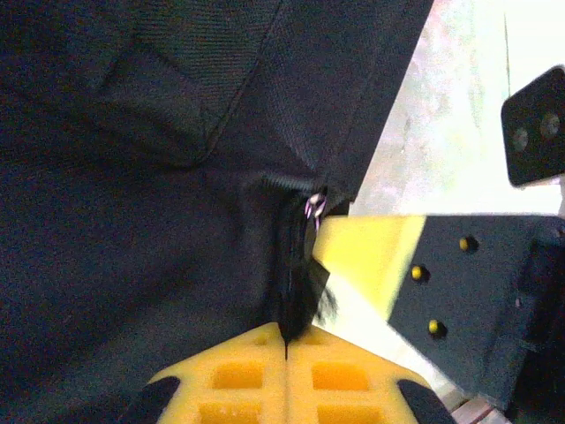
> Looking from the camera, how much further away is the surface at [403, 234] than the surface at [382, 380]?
1.8 inches
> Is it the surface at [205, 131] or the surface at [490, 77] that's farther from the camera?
the surface at [490, 77]
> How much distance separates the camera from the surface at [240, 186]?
5.9 inches
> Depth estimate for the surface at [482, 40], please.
12.1 inches
